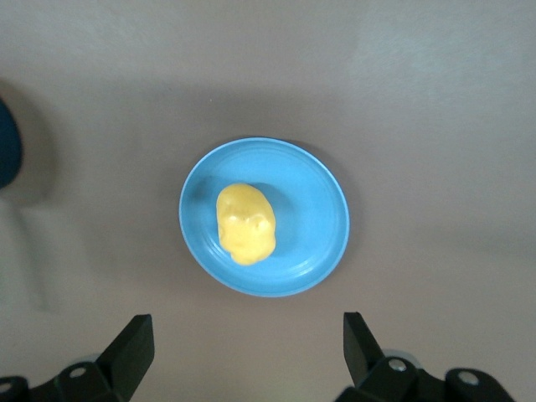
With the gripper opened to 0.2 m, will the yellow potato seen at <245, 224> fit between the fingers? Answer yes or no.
yes

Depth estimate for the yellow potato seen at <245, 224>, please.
roughly 0.338 m

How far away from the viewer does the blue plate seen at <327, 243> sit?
roughly 0.373 m

